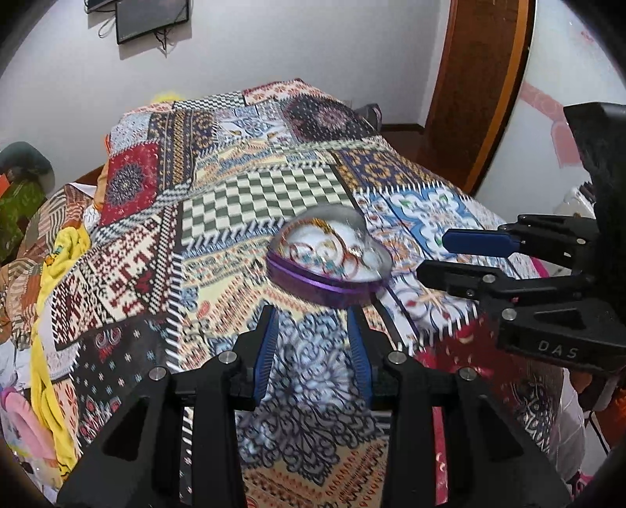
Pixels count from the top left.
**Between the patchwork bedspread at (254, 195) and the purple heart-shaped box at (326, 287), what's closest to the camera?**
the purple heart-shaped box

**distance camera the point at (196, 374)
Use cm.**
roughly 6.8 cm

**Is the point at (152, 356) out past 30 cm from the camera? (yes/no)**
no

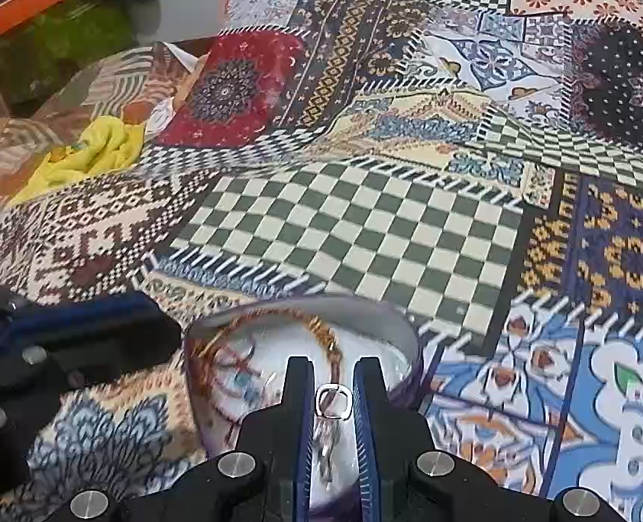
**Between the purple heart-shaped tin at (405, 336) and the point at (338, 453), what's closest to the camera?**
the point at (338, 453)

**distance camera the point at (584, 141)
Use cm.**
roughly 40.1 cm

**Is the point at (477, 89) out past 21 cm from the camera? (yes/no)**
yes

